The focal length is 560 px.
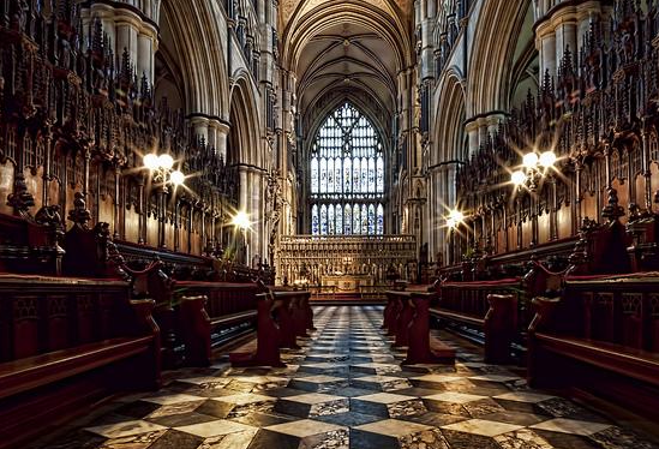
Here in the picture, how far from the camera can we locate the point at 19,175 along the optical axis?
5396mm

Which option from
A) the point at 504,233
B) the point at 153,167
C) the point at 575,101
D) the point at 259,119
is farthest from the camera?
the point at 259,119

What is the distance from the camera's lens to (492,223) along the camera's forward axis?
46.3 feet

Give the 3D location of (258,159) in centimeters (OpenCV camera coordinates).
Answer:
(-272, -252, 2147)

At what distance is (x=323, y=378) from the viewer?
4644 millimetres

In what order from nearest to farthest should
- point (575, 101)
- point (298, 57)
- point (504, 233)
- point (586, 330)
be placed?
point (586, 330), point (575, 101), point (504, 233), point (298, 57)

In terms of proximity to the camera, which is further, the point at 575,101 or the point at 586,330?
the point at 575,101

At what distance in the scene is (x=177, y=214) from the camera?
12.3 m

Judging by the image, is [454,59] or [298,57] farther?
[298,57]

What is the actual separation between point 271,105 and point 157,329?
21.4m

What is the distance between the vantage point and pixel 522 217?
39.4 ft

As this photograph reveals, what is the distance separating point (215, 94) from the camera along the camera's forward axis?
15.9 m

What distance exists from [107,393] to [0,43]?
14.5ft

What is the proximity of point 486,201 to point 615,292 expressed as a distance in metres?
10.9

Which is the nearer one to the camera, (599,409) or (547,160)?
(599,409)

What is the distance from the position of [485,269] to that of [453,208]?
34.8 ft

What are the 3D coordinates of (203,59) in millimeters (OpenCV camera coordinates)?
(-3441, -4514, 15274)

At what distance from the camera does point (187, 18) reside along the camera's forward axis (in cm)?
1448

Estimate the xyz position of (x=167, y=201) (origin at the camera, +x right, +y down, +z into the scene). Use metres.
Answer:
(-3.44, -0.50, 11.94)

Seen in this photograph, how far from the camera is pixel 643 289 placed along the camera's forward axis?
3.15 meters

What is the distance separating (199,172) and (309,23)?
2104cm

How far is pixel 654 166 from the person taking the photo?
690 centimetres

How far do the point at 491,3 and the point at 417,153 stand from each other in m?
14.3
